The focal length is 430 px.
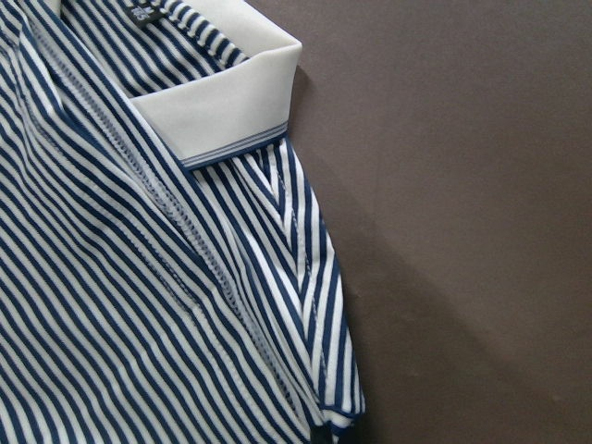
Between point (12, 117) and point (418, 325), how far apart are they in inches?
8.57

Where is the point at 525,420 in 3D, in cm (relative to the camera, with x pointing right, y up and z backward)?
(9.4, -8.2, -17.6)

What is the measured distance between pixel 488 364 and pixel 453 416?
0.026 m

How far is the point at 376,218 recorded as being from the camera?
193 mm

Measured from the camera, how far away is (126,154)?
204mm

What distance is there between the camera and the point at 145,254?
19.6 cm

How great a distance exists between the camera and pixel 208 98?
0.654ft

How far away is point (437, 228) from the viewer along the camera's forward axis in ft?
0.621

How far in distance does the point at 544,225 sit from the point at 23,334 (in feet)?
0.787

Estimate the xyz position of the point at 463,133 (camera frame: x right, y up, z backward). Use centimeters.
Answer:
(7.5, 3.9, -19.3)

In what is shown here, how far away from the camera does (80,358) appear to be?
194mm

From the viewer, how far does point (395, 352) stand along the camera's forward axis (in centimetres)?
18.4

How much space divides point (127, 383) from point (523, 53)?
23.3 centimetres

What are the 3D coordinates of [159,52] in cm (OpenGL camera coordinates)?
(-6.7, 8.3, -21.0)

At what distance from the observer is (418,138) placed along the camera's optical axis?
0.640 feet

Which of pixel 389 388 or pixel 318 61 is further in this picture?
pixel 318 61

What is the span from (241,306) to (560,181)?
149 mm

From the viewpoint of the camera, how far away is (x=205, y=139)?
19.8 cm

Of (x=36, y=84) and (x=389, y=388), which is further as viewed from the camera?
(x=36, y=84)

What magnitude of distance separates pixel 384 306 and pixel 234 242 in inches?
2.82
